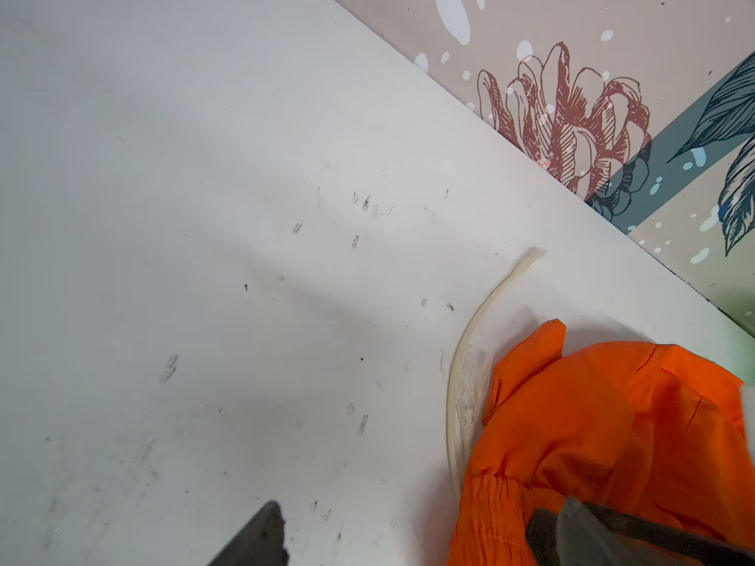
**Question:** How far should I advance the hand so its fingertips are level with the orange shorts at pixel (600, 430)?
**Answer:** 114 millimeters.

**Question:** Say whether the white drawstring at pixel (454, 384) is less than 110 millimeters from the pincer tips. Answer yes or no.
**Answer:** No.

**Question:** What lateral offset do the fingertips have to make up to be aligned with the orange shorts at pixel (600, 430)?
**Answer:** Right: 121 millimeters.

